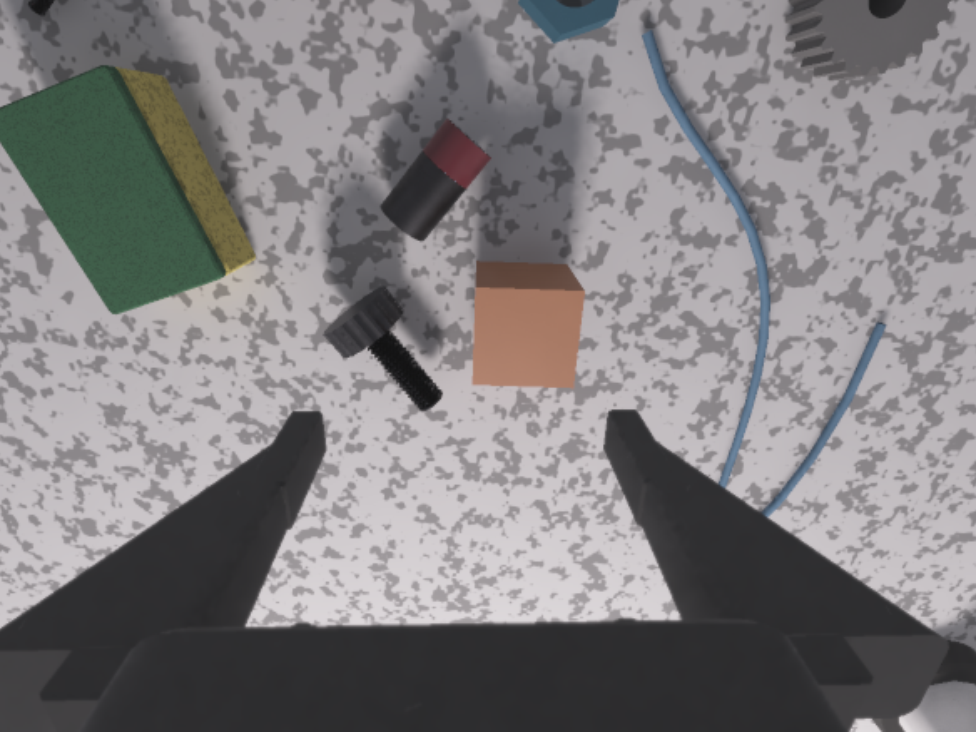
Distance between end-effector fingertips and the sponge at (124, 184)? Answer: 18.7 cm
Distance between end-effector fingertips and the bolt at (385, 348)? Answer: 13.6 cm
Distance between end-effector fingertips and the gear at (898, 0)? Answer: 24.5 cm
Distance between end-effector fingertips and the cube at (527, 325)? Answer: 10.6 cm
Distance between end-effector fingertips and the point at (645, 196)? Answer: 17.6 cm
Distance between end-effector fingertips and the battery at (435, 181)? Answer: 13.3 cm
